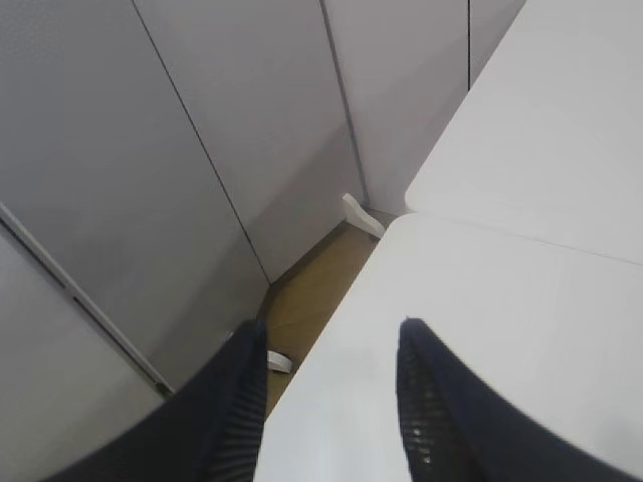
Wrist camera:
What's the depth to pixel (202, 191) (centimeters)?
101.3
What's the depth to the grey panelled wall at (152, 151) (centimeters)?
87.9
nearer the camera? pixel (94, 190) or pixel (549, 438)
pixel (549, 438)
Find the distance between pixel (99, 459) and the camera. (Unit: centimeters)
6.6
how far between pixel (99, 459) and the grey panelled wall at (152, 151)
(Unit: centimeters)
87.2
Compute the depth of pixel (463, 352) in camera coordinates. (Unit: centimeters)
40.0
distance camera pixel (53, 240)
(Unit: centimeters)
72.8
